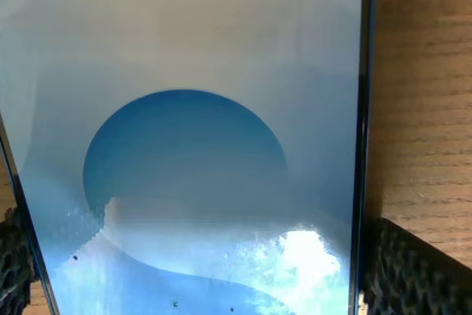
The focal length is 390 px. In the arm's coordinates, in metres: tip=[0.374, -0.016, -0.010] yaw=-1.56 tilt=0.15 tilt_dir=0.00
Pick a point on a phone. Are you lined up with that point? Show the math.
Phone: pixel (172, 45)
Where the gripper would land: (197, 240)
Offset right in the picture ≈ -0.005 m
Offset up in the picture ≈ 0.050 m
Picture right, in the arm's axes = (cos(yaw), sin(yaw)) = (cos(-1.56), sin(-1.56)) = (0.011, -1.000)
Picture up, in the arm's axes = (-sin(yaw), cos(yaw)) = (1.000, 0.011)
Move = offset right × picture right + offset up × picture up = -0.005 × (0.011, -1.000) + 0.050 × (1.000, 0.011) = (0.050, 0.006) m
Goal = tip + move = (0.374, -0.016) + (0.050, 0.006) = (0.424, -0.010) m
Length of the move = √(0.050² + 0.006²) = 0.050 m
Lined up (within 0.02 m)? 0.050 ≥ 0.02, so no
